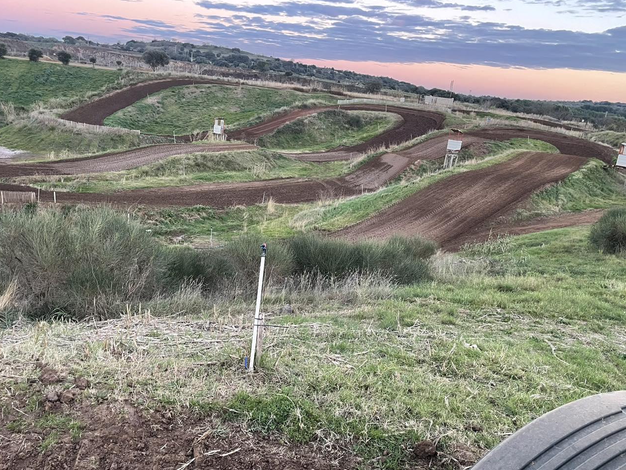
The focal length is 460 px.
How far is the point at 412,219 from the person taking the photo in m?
20.9

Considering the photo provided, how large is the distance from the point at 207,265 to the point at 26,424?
816 cm

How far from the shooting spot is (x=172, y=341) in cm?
548

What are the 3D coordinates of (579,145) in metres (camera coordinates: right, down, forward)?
(23.20, -7.82, 39.32)

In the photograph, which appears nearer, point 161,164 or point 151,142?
point 161,164

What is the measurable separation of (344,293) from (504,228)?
1343 cm

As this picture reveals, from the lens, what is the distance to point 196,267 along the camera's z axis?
11418mm

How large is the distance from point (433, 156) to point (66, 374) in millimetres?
31619

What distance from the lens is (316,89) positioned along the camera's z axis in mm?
65374

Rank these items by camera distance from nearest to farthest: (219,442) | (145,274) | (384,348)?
(219,442) < (384,348) < (145,274)

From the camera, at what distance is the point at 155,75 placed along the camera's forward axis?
61.5 meters

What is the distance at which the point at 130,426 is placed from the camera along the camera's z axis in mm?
3511

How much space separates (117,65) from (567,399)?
85.7m

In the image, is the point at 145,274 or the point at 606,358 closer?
the point at 606,358

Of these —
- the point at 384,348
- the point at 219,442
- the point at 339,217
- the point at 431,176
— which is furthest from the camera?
the point at 431,176

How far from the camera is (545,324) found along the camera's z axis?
296 inches

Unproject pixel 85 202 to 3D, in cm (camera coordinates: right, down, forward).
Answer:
(-1015, -145, 2079)

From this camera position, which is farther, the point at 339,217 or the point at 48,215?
the point at 339,217

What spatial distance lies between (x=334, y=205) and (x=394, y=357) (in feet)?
60.6

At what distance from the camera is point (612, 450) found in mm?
1950

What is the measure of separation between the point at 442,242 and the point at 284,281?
9.55 meters

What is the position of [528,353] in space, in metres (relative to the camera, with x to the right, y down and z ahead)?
(2.85, 1.56, 5.92)

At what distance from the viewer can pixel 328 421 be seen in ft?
12.3
